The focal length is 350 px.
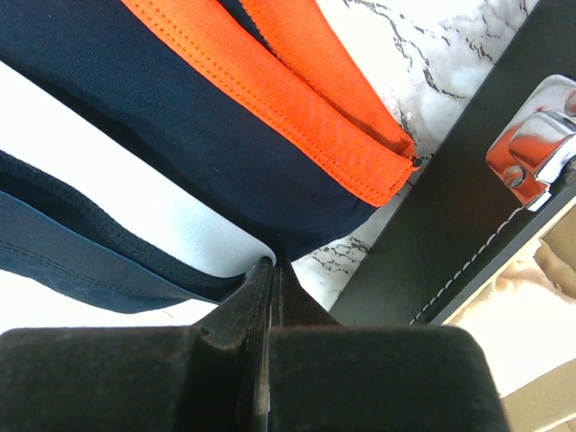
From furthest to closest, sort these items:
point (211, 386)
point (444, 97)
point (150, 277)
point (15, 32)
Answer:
point (150, 277), point (444, 97), point (15, 32), point (211, 386)

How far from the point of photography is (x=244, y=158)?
4.56 inches

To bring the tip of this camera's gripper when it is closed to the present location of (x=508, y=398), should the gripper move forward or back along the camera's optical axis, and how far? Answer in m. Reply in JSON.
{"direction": "forward", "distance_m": 0.060}

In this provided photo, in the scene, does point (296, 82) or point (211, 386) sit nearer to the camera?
point (211, 386)

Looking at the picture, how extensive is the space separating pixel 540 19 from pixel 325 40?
59mm

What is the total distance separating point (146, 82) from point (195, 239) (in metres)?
0.055

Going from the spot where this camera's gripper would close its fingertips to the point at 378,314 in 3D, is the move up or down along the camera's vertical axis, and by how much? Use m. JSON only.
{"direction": "down", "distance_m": 0.019}

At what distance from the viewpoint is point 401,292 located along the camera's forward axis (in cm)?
12.9

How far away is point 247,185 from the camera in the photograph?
0.122 m

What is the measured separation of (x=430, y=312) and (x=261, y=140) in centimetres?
7.7

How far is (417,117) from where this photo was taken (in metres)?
0.119

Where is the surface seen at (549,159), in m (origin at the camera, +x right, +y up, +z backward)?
(0.057, 0.013, -0.077)

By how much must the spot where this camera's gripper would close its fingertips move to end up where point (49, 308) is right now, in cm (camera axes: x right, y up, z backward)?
(-11.7, -2.7, -2.9)

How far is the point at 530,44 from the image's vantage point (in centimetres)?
9.7

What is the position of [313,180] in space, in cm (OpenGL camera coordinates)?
(0.8, 1.3, -12.1)

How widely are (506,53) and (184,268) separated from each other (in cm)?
13.0

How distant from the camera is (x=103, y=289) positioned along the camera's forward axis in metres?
0.142

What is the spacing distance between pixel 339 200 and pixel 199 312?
0.101 m

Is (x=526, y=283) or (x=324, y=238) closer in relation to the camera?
(x=526, y=283)

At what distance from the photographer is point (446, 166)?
0.120 metres

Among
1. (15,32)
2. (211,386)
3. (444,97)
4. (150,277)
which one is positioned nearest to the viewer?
(211,386)

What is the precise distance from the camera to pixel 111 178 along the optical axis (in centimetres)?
11.5

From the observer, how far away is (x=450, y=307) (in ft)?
0.351

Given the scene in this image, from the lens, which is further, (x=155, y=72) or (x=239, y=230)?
(x=239, y=230)

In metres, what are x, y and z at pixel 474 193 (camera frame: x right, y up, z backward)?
(0.055, 0.007, -0.104)

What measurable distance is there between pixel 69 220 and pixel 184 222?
4.0 cm

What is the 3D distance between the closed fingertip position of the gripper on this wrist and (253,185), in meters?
0.041
